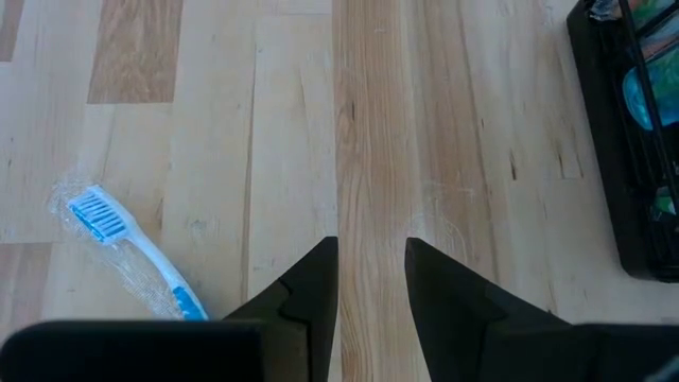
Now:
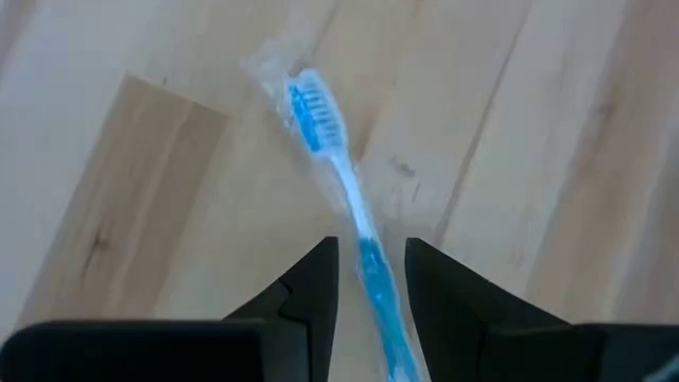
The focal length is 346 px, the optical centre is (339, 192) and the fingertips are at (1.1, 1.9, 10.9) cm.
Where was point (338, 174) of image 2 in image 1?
[141, 249]
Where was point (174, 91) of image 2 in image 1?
[9, 241]
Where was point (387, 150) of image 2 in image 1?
[180, 215]
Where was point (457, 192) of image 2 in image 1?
[247, 219]
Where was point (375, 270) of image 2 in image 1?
[188, 312]
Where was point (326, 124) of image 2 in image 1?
[108, 218]
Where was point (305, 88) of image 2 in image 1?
[84, 201]
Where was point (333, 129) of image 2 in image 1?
[117, 219]
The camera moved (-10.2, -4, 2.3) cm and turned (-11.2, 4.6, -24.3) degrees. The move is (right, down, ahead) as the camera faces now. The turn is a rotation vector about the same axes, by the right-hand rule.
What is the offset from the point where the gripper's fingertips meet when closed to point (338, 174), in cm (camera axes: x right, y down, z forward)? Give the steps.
Match in image 1: (141, 249)
Lens distortion: small
Corrected for the turn = (141, 249) rotated by (11.2, -4.6, 24.3) degrees = (109, 86)
Parallax in x = 109 - 338 = -229 px
Pixels from centre = 109 - 339 = -230 px
Depth = (focal length · move right - pixels from centre · move ahead) / parallax = (346 · (-10.2) - (-230) · 2.3) / (-229) = (-3529.2 - (-529)) / (-229) = -3000.2 / (-229) = 13.1 cm
Right of the camera = (x - centre x) · depth / focal length = (338 - 339) · 13.1 / 346 = 0.0 cm
Down from the camera = (y - centre y) · depth / focal length = (174 - 192) · 13.1 / 346 = -0.7 cm
Offset = (right, down, depth) - fingertips = (0.0, -0.7, 13.1) - (1.1, 1.9, 10.9) = (-1.1, -2.6, 2.2) cm
Would closing now pinch that exact spot? no
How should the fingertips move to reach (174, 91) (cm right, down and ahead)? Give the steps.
Match in image 1: (9, 241)
Lens distortion: small
Corrected for the turn = (9, 241) rotated by (11.2, -4.6, 24.3) degrees = (-35, 13)
Parallax in x = -35 - 174 = -209 px
Pixels from centre = -35 - 339 = -374 px
Depth = (focal length · move right - pixels from centre · move ahead) / parallax = (346 · (-10.2) - (-374) · 2.3) / (-209) = (-3529.2 - (-860.2)) / (-209) = -2669 / (-209) = 12.8 cm
Right of the camera = (x - centre x) · depth / focal length = (174 - 339) · 12.8 / 346 = -6.1 cm
Down from the camera = (y - centre y) · depth / focal length = (91 - 192) · 12.8 / 346 = -3.7 cm
Offset = (right, down, depth) - fingertips = (-6.1, -3.7, 12.8) - (1.1, 1.9, 10.9) = (-7.2, -5.6, 1.9) cm
Would closing now pinch that exact spot? no
